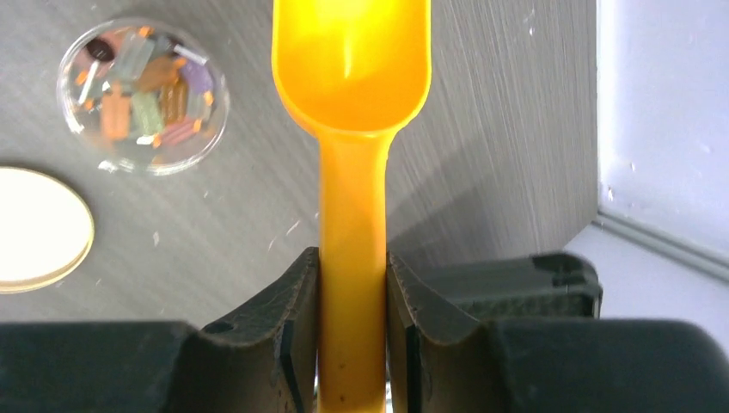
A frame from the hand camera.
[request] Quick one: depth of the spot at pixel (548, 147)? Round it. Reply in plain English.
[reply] It's roughly 50 centimetres from the lens.
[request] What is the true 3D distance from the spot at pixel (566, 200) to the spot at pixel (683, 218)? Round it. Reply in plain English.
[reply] roughly 17 centimetres
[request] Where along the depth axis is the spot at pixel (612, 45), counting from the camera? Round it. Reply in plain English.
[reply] The spot at pixel (612, 45) sits about 47 centimetres away.
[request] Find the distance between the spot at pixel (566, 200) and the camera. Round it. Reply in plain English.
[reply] I'd estimate 59 centimetres.
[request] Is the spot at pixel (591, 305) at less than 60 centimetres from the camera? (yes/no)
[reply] yes
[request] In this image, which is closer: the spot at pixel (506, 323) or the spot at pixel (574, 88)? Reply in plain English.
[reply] I'd say the spot at pixel (506, 323).
